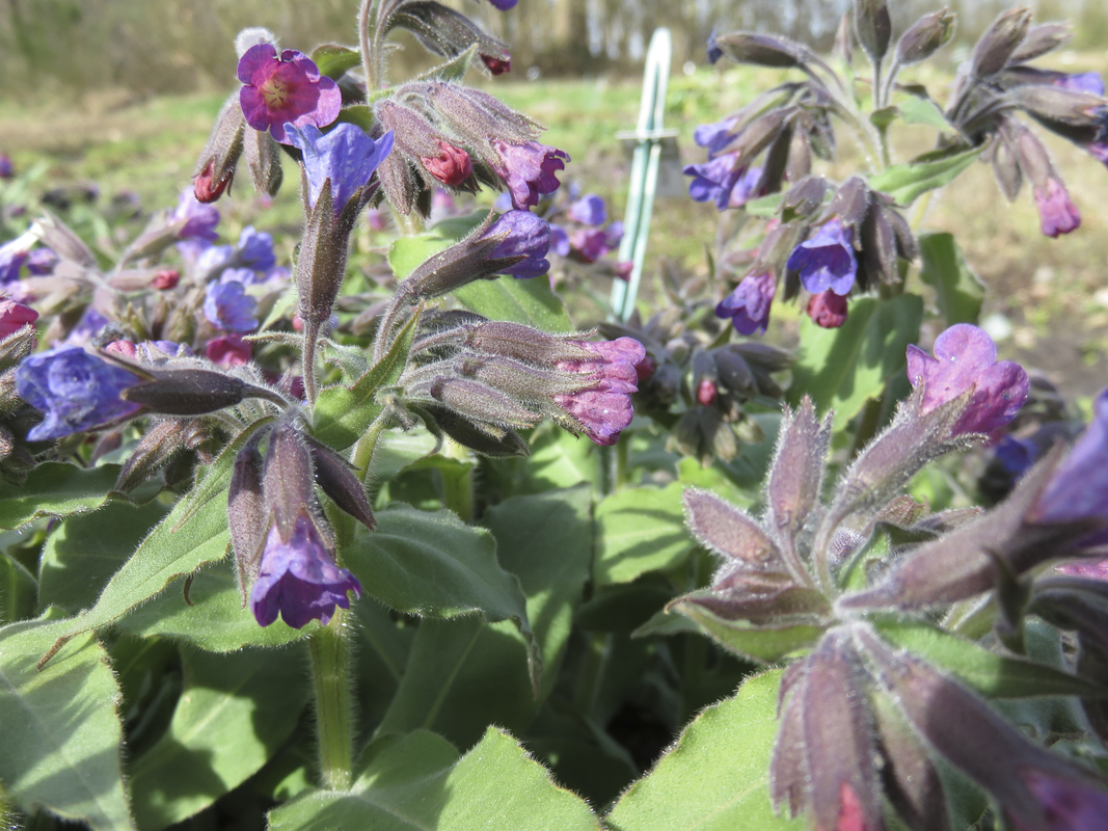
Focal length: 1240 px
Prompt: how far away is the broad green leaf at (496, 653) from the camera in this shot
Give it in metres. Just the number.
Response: 0.222

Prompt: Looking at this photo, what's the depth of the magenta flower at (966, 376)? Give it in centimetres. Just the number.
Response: 16.7

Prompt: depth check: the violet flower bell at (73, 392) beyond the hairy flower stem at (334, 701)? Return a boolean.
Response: False

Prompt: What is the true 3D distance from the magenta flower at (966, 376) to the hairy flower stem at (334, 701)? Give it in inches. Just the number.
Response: 4.1

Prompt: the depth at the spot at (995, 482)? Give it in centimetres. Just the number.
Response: 29.5

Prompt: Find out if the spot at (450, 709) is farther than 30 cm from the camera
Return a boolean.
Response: False

